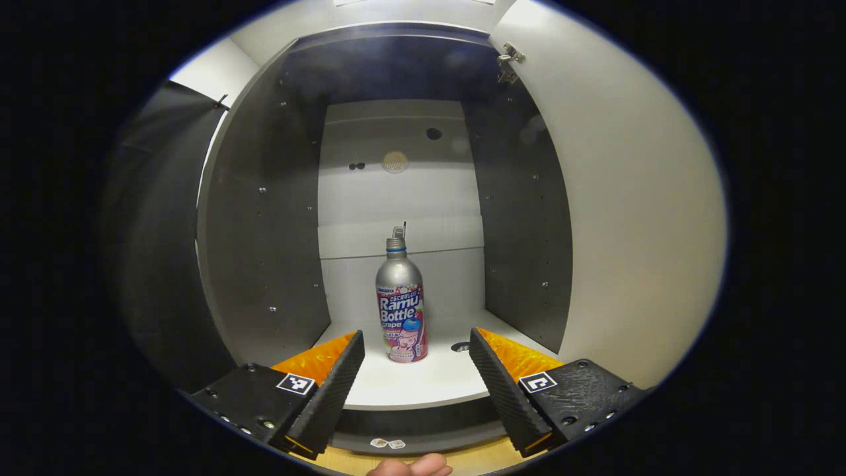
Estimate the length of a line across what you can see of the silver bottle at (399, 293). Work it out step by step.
Real size ≈ 5.4 cm
Opposite edges: (377, 296), (423, 290)
Size in the image = √((423 − 377)² + (296 − 290)²) = 46 px
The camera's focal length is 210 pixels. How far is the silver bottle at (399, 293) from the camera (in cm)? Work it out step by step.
Depth = focal length × real size ÷ size in the image = 210 × 5.4 ÷ 46 = 24.7 cm
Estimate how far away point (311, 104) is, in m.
0.290
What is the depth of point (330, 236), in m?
0.385
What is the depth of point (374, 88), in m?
0.347
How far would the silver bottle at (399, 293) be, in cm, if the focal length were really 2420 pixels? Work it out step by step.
Depth = focal length × real size ÷ size in the image = 2420 × 5.4 ÷ 46 = 284.1 cm
